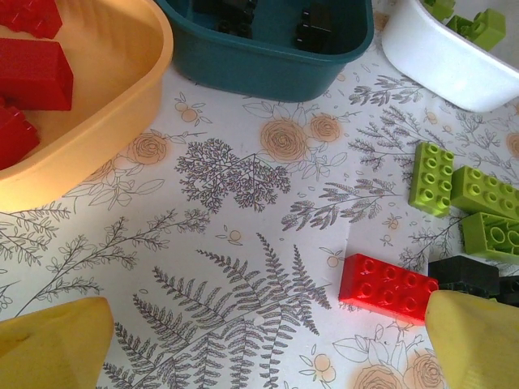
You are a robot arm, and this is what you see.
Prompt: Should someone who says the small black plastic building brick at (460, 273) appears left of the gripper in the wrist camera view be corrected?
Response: Yes

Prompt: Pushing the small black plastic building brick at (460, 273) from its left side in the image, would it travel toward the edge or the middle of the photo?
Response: The edge

